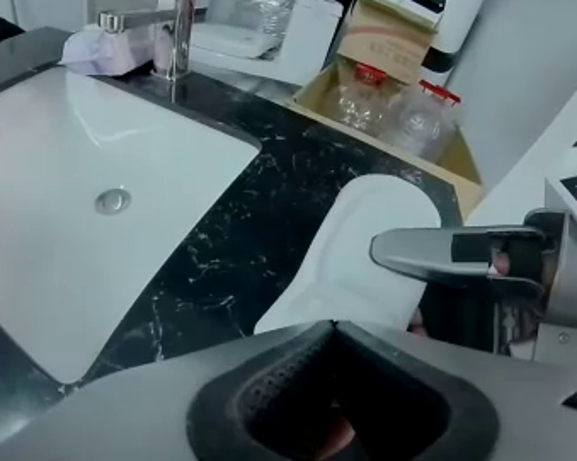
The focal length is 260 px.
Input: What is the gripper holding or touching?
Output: A white, elongated, rounded object
Input: How far does the camera sit from the point at (453, 233)? Give it in millimetres. Just the number.
Output: 136
Input: Roughly how far is the point at (453, 233) from the point at (138, 70) in the actual scene? Give it in millimetres. Just the number.
Output: 484
Input: Find the depth of the cardboard box seen at (383, 39). Give it in millimetres. Just the number.
Output: 719
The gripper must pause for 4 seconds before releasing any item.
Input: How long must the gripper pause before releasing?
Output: It must pause for 4 seconds before releasing any item.
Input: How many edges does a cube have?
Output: Twelve edges
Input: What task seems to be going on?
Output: A gripper seems to be handling an item on a counter beside a sink.
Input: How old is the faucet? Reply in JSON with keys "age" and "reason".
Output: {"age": null, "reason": "The photo can't show how old the faucet is."}
Input: Say the depth of the point at (543, 293). Give it in millimetres. Just the number.
Output: 100
